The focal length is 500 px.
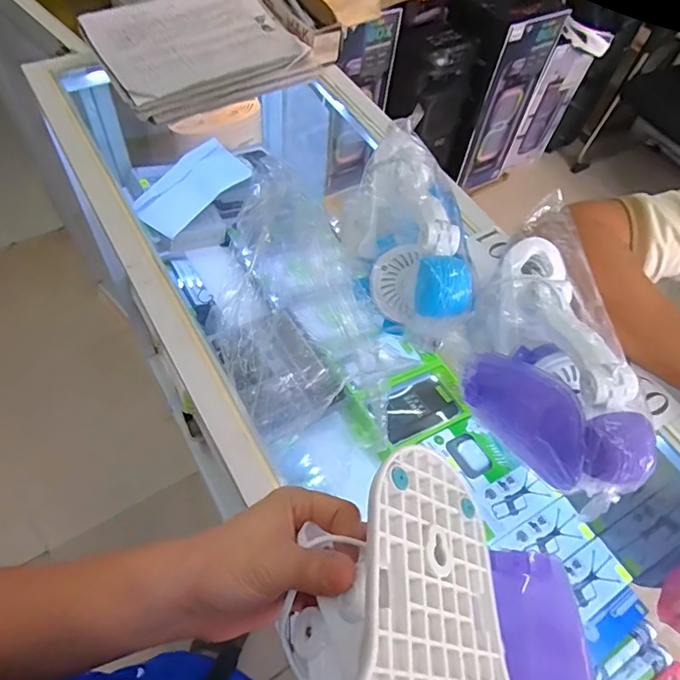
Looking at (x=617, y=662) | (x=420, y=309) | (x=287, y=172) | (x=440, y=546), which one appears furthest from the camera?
(x=287, y=172)

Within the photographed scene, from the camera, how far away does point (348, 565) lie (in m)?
0.226

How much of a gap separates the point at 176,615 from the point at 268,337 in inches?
20.37

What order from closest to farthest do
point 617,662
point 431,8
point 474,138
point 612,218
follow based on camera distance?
point 612,218, point 617,662, point 431,8, point 474,138

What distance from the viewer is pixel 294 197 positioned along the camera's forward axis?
1.064 metres

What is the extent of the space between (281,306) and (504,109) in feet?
5.844

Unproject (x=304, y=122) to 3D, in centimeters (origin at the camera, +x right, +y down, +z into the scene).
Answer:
(-6.8, -40.6, 96.7)

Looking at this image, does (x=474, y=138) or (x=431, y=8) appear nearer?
(x=431, y=8)

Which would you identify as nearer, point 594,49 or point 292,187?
point 292,187

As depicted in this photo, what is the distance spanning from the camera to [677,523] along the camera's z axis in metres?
0.653

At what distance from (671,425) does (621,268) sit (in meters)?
0.161

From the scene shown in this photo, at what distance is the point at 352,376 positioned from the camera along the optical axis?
0.763 meters

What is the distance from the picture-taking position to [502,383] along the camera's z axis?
1.364 ft

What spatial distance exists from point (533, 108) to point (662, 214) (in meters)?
1.964

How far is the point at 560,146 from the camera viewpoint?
8.507ft

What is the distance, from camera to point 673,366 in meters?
0.485

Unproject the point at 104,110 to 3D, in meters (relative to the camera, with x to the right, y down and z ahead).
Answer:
(-0.379, -0.365, 0.815)

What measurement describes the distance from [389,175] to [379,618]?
0.421 m

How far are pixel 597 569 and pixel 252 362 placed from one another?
53.2 cm

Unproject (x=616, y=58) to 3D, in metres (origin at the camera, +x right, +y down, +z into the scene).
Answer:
(1.182, -1.200, 2.276)

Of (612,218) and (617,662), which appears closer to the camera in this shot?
(612,218)

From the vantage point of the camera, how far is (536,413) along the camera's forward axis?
377 mm

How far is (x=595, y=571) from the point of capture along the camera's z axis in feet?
2.021
